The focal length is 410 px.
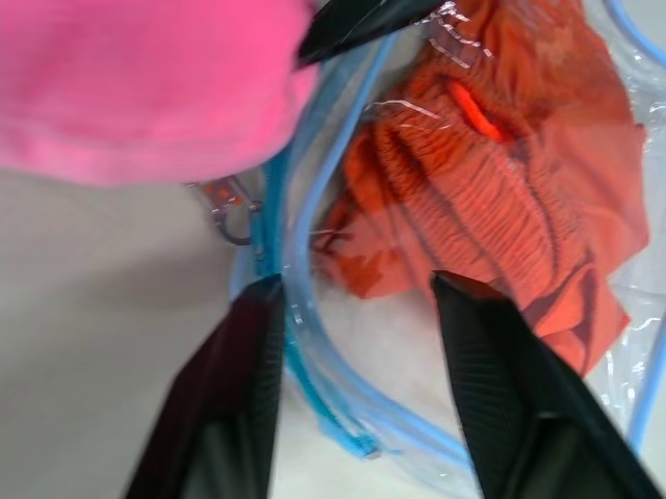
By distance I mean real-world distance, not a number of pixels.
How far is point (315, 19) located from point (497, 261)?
0.103m

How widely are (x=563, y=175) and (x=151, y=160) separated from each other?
0.155 meters

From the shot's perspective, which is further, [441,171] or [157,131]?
[441,171]

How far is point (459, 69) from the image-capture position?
153 millimetres

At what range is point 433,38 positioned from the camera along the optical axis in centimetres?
15.5

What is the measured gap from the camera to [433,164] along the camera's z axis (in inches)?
5.51

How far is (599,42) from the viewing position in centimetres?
18.5

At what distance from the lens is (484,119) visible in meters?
0.152

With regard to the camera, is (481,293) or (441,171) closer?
(481,293)

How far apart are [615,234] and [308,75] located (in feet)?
0.511

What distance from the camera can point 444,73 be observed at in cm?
15.1

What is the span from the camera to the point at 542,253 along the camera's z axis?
0.152 meters

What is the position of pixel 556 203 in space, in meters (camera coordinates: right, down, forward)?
(0.089, -0.018, 0.159)

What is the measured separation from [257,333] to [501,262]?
0.353 ft

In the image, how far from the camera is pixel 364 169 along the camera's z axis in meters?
0.136

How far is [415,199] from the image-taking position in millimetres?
139

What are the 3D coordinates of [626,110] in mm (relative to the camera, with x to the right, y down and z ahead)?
(139, -64, 188)

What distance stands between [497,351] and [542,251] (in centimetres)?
10.0

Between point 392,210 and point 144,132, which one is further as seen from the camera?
point 392,210

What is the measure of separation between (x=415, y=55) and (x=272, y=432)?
0.133 m

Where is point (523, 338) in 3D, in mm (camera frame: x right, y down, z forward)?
(34, 15, 70)
